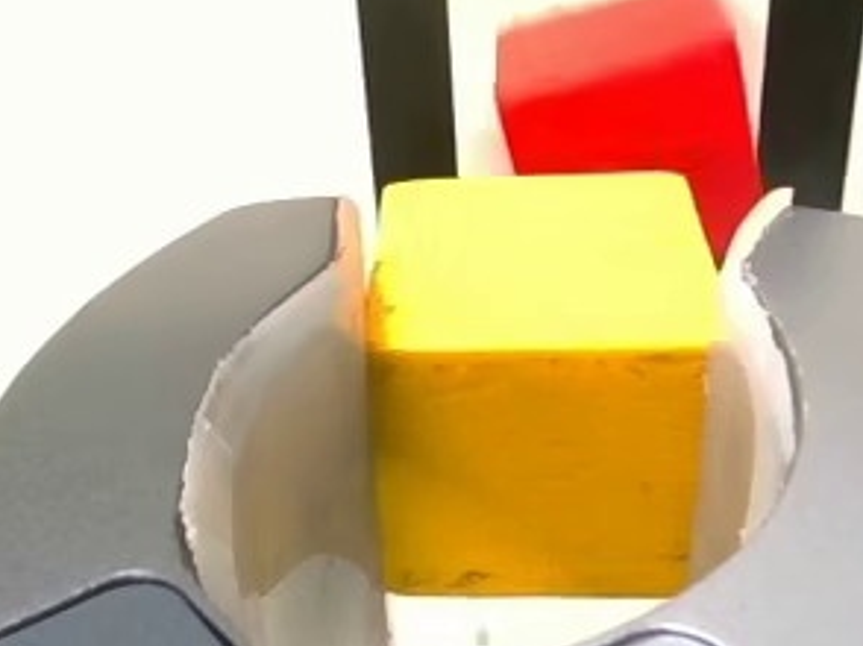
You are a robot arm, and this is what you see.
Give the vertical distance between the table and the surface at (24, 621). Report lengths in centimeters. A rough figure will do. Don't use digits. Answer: eighteen centimetres
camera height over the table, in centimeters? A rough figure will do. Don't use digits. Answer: twenty-three centimetres
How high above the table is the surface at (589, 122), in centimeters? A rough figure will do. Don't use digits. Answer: four centimetres
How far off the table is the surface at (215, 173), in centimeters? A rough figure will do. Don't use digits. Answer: zero centimetres
